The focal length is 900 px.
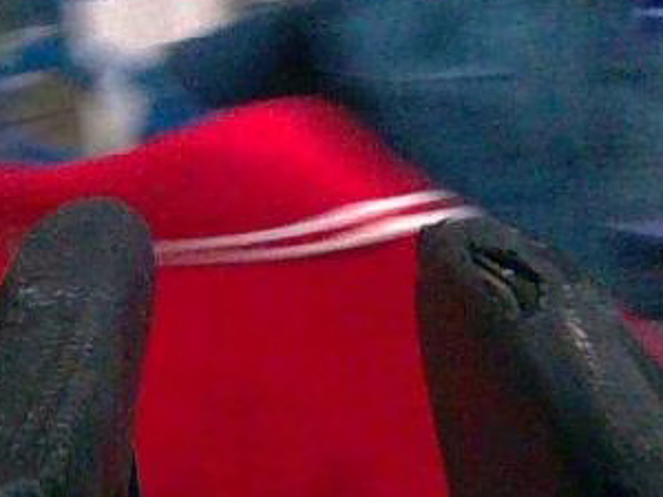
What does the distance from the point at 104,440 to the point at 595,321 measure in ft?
0.13

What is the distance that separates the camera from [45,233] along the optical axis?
0.08 m

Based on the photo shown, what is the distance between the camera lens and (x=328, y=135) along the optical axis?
20.9 centimetres

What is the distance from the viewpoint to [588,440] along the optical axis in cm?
6.6

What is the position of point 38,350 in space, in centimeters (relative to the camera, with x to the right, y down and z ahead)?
(-2.2, 0.8, 6.6)

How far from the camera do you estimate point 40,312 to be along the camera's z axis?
0.07m

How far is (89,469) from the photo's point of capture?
0.06 meters

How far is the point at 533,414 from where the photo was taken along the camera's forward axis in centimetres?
7.1

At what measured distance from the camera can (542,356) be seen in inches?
2.87

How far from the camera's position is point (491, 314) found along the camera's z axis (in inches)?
3.11

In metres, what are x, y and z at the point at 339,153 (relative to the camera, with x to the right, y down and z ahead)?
(0.002, -0.022, 0.207)

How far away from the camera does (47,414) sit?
0.203 ft

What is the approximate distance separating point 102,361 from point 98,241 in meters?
0.02

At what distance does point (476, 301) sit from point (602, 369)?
1.4cm

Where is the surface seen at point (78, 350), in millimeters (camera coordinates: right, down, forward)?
(-19, 8, 67)
